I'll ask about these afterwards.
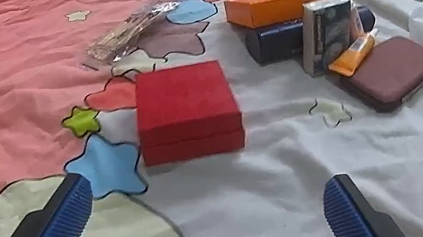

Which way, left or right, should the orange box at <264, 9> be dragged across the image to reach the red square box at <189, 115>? Left.
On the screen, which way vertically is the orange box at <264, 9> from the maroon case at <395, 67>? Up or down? Up.
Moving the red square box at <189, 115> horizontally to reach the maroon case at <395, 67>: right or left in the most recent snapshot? Right.
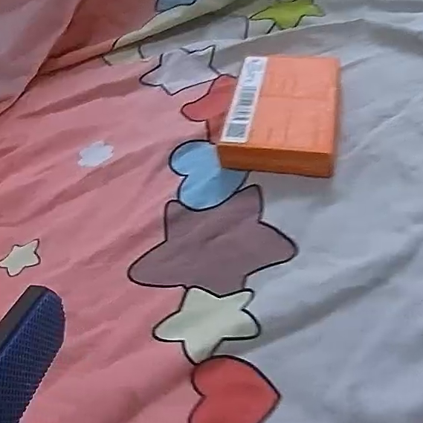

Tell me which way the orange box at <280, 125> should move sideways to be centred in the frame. Left.
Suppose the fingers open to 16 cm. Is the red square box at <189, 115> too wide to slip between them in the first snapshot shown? No.
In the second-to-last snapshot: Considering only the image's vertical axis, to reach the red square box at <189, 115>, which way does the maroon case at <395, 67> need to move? Down.
